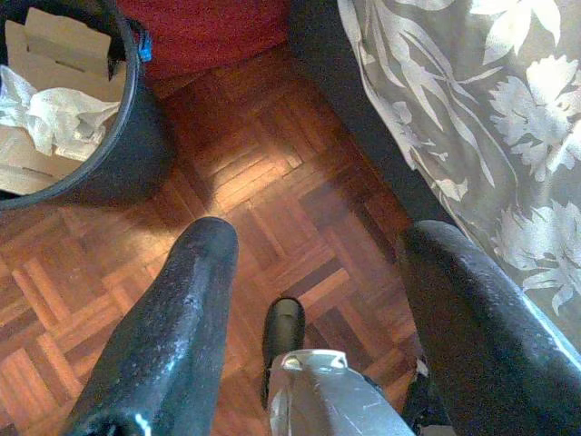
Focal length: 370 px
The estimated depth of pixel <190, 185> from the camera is 0.660m.
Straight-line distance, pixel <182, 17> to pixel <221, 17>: 0.060m.
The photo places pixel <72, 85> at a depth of 0.500m.
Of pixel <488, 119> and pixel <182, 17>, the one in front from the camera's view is pixel <488, 119>.
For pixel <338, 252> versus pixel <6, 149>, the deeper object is pixel <338, 252>.
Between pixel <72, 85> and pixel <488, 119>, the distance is 0.523m.
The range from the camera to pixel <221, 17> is 0.556m.
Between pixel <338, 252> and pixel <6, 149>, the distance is 0.527m.
